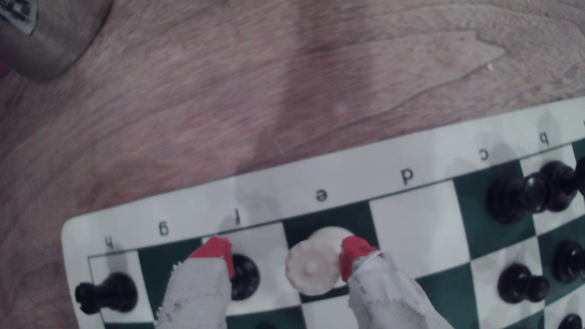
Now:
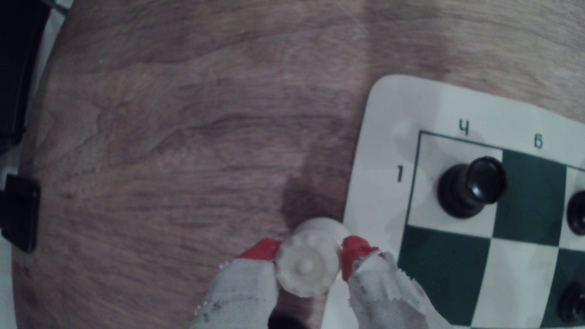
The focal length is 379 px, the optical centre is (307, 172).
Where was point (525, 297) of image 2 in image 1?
out of view
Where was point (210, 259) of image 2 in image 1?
out of view
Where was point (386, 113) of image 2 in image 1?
[71, 251]
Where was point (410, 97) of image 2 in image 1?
[78, 234]
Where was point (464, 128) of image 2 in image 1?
[110, 243]
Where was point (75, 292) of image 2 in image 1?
out of view
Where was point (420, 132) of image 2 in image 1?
[88, 257]
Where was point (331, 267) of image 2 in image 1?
moved
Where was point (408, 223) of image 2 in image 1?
[104, 321]
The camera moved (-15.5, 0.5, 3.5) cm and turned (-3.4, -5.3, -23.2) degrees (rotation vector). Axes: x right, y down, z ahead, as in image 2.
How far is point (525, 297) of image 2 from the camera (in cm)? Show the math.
Same point in image 1: out of view, so can't triangulate
Depth ≈ 12.5 cm
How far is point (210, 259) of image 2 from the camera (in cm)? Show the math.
Same point in image 1: out of view, so can't triangulate
Depth ≈ 15.0 cm
